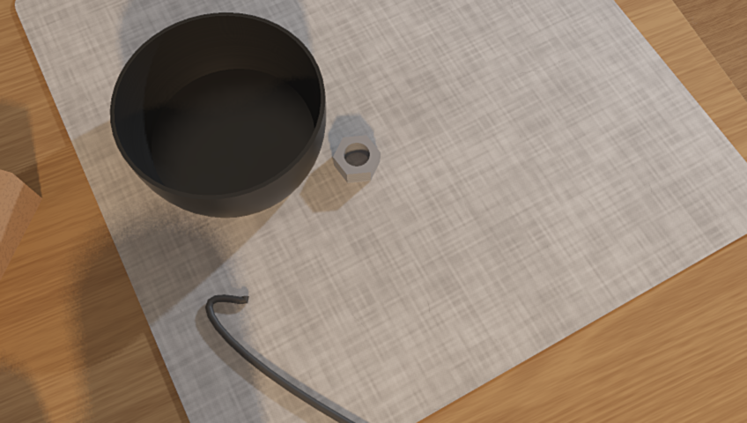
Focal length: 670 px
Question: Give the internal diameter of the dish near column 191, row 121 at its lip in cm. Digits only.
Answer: 11.9

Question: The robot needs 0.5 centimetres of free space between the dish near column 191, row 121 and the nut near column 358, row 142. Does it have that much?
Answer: Yep

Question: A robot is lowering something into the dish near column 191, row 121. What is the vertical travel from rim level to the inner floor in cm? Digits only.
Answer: 4.7

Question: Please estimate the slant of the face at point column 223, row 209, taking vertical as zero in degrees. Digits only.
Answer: 4

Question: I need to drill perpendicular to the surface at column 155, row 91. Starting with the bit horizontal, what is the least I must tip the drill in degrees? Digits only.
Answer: 14

